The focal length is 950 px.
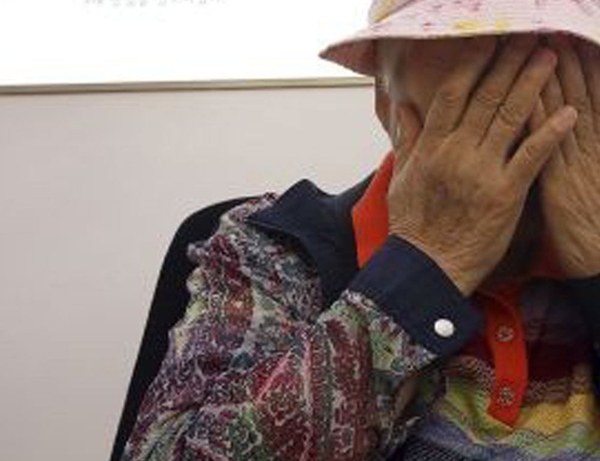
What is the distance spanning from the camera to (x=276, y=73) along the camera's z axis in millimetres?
1357

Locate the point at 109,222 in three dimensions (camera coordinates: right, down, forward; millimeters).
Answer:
(-266, -13, 1365)

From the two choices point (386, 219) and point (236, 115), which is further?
point (236, 115)

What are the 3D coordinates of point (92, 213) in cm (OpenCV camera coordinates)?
(-29, -3, 137)

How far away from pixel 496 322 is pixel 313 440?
0.19 metres

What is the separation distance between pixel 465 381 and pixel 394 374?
0.31 ft

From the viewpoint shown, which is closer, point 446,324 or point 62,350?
point 446,324

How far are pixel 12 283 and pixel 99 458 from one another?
27 centimetres

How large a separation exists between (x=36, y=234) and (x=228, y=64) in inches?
14.1

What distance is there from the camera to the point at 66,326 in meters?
1.35

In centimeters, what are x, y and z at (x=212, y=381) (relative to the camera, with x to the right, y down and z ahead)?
(-6, 11, 72)

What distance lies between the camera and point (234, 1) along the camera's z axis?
138 centimetres

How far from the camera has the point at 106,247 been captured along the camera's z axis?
1361 millimetres

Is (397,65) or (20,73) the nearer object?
(397,65)

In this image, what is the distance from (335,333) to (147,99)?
771 millimetres

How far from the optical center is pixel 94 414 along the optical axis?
1.35m

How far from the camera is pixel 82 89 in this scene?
4.49ft

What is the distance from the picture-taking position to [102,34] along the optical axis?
1.37m

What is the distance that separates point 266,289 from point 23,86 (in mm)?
740

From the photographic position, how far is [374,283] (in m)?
0.69

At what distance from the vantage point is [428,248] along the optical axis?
71 centimetres
